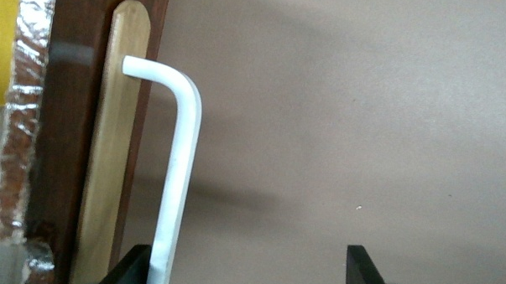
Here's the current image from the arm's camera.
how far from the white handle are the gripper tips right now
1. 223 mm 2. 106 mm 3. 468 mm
2. 106 mm
